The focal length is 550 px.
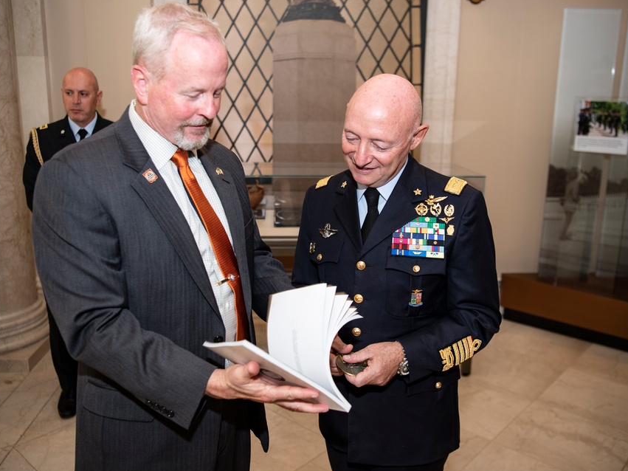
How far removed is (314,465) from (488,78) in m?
3.67

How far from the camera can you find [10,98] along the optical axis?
12.1 feet

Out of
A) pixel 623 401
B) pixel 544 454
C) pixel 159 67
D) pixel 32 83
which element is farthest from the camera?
pixel 32 83

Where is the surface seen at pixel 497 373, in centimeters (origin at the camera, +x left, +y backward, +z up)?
(-130, -394, -98)

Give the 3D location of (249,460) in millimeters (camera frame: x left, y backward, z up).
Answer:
(206, -1758, -712)

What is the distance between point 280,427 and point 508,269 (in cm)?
301

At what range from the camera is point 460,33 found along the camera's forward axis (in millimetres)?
4835

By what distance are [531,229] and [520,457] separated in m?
2.76

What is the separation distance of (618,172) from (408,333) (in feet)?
12.2

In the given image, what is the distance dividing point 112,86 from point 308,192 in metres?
3.32

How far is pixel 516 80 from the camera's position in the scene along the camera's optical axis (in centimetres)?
499

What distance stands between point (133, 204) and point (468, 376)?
3186 mm

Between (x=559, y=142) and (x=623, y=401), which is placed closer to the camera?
(x=623, y=401)

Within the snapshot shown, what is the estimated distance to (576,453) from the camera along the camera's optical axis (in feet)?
9.89

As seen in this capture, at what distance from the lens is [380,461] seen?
1661 mm

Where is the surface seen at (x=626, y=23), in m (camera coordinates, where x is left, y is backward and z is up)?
(-2.76, -4.89, 1.87)

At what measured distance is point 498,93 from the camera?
16.4 ft

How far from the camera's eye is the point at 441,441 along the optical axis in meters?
1.69

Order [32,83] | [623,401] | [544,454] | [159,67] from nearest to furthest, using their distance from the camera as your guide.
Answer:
1. [159,67]
2. [544,454]
3. [623,401]
4. [32,83]

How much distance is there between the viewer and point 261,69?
4.83m

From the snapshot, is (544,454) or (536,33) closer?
(544,454)

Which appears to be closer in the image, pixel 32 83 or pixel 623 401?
pixel 623 401

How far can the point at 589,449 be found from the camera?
3049mm
